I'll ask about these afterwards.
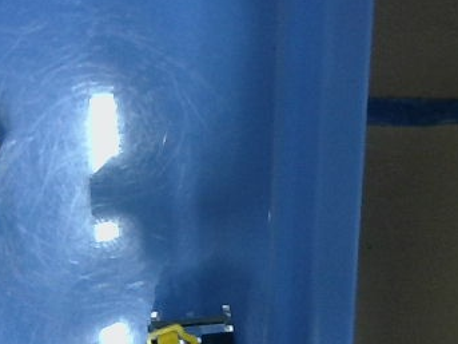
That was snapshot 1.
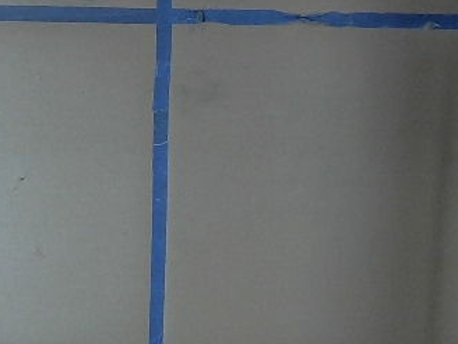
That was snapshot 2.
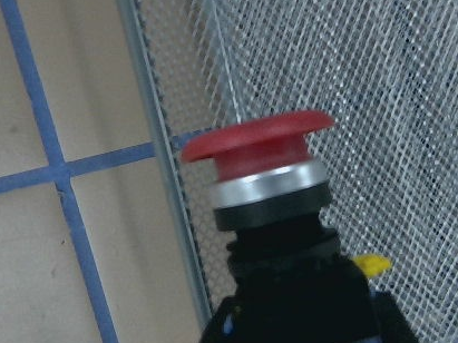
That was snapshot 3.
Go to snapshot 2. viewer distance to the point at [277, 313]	0.469 m.
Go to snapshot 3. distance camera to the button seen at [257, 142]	0.144 m.
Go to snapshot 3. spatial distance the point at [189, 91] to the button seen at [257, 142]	0.192 m.
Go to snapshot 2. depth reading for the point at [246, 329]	0.468 m.
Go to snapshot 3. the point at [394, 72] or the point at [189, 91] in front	The point at [394, 72].
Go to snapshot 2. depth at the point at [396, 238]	0.470 m.
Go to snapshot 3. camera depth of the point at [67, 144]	0.333 m.
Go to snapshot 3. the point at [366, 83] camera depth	0.280 m.
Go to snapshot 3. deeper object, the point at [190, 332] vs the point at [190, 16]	The point at [190, 332].
